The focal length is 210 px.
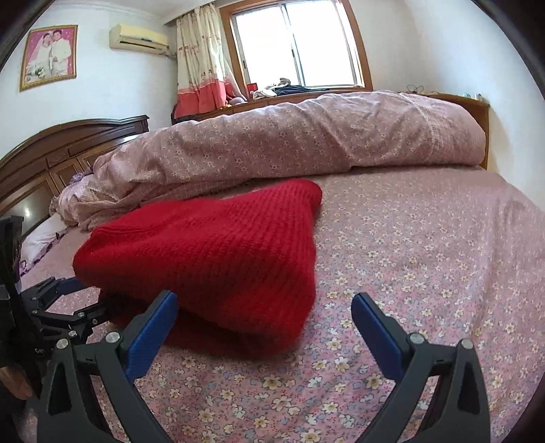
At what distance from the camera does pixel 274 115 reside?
37.4 centimetres

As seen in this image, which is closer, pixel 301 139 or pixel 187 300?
pixel 187 300

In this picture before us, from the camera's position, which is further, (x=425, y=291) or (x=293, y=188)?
(x=293, y=188)

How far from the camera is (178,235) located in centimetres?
13.8

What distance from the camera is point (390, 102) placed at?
15.12 inches

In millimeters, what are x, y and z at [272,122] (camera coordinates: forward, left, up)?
(366, -17, 213)

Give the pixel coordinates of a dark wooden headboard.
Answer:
[51, 147]

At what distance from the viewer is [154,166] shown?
0.407m

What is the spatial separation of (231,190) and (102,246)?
1.027 ft

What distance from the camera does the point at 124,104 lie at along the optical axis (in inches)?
52.87

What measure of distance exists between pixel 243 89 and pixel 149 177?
90.60 inches

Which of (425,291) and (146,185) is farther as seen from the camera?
(146,185)

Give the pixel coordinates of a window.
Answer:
(297, 44)

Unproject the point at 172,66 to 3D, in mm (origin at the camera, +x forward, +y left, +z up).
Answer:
(1832, 1153, 2103)

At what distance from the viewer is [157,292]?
0.124 metres

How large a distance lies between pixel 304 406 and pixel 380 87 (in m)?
2.675

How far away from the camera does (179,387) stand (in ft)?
0.375

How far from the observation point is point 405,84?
1.393m

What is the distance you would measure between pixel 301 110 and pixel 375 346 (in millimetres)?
419
